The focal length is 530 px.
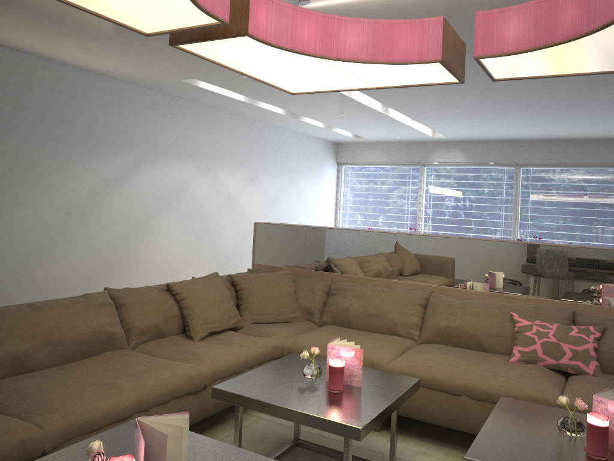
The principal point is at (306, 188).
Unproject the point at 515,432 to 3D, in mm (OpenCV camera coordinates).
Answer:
(728, 848, 1846)

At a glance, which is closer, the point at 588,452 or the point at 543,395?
the point at 588,452

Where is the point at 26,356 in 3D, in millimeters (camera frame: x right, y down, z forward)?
(-1160, 695, 2193)

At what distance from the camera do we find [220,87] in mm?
6258

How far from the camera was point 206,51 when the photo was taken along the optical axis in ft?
8.71

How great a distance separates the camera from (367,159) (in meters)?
10.8

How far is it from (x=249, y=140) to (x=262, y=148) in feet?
1.27

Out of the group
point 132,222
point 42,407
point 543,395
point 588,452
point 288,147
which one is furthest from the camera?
point 288,147

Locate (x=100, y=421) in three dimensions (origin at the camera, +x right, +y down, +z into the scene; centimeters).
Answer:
(-76, 86, 196)

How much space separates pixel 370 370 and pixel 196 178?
17.5 ft

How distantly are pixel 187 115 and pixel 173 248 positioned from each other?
180 centimetres

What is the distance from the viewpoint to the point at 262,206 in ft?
28.8

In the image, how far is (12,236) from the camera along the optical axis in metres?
5.11

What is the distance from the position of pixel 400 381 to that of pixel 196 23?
5.84ft

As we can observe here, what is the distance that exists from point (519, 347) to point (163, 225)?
16.6ft

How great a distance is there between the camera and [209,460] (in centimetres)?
153

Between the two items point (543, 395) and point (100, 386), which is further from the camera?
point (543, 395)

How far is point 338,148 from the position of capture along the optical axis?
437 inches

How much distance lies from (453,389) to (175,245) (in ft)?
16.9

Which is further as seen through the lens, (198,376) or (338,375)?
(198,376)

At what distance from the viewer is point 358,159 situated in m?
10.9

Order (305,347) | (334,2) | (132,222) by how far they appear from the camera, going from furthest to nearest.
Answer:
(132,222) → (334,2) → (305,347)

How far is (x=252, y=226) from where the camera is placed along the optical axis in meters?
8.55
